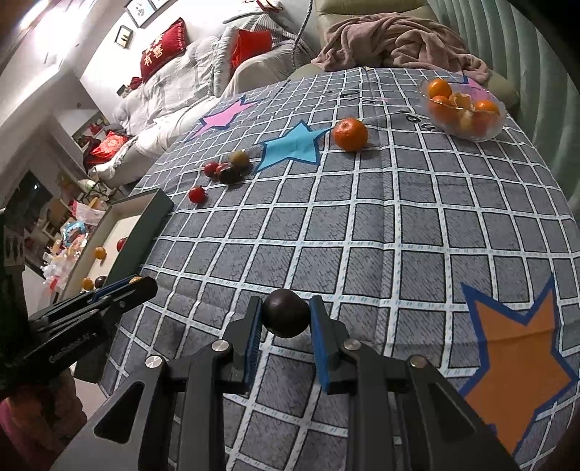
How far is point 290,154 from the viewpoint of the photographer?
0.850 feet

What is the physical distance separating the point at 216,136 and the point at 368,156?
12.78 inches

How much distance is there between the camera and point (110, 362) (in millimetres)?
176

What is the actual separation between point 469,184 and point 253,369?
225mm

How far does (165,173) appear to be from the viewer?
1.294ft

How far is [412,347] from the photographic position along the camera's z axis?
0.11 m

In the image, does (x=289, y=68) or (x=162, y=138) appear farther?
(x=162, y=138)

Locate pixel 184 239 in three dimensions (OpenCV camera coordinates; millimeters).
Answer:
(-115, -10, 240)

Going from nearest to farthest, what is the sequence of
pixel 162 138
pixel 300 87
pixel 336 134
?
1. pixel 336 134
2. pixel 300 87
3. pixel 162 138

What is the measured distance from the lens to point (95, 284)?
0.748ft

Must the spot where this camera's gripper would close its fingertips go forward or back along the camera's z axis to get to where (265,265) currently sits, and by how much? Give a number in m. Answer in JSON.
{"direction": "forward", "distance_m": 0.051}

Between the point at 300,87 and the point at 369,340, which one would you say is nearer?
the point at 369,340

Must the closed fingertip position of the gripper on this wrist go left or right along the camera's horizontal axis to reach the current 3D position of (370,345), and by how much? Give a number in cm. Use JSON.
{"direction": "right", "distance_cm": 5.1}

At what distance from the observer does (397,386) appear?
0.06m

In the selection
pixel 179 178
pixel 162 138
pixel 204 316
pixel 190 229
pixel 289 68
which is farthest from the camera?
pixel 162 138

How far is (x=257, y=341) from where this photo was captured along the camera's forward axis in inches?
3.74

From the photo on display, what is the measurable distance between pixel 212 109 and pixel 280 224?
23.11 inches

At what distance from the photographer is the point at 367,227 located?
16.5 cm

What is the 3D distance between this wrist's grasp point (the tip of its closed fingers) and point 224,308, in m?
0.07

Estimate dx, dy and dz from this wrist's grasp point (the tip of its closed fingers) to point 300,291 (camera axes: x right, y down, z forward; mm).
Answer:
(10, -5, 28)

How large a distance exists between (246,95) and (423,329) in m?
0.68

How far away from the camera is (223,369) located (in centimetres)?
7.1

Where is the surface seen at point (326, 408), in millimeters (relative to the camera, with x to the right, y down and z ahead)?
(25, 95, 106)

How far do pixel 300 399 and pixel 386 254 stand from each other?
0.370 feet

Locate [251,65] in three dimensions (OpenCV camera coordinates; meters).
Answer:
(-0.143, -0.782, 0.709)

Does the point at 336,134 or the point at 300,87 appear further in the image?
the point at 300,87

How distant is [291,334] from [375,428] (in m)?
0.08
